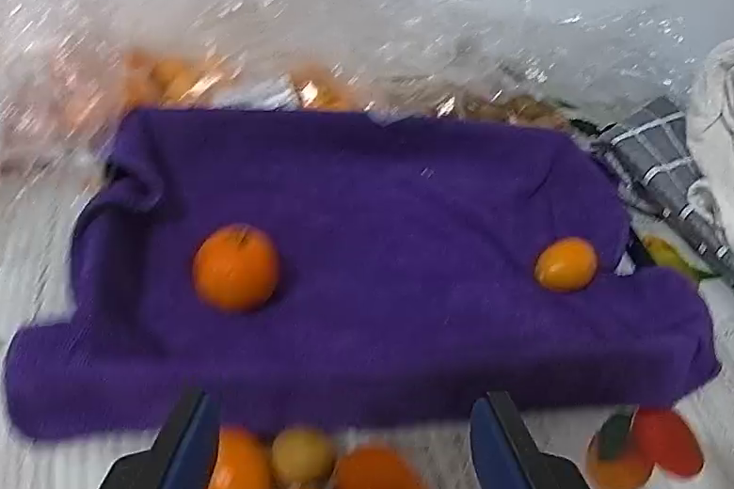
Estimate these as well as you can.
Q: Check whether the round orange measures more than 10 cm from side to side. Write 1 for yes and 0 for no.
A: 0
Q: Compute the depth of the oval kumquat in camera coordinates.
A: roughly 32.7 cm
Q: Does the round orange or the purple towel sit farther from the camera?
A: the purple towel
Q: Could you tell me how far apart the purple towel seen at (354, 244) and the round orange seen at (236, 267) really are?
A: roughly 8.9 cm
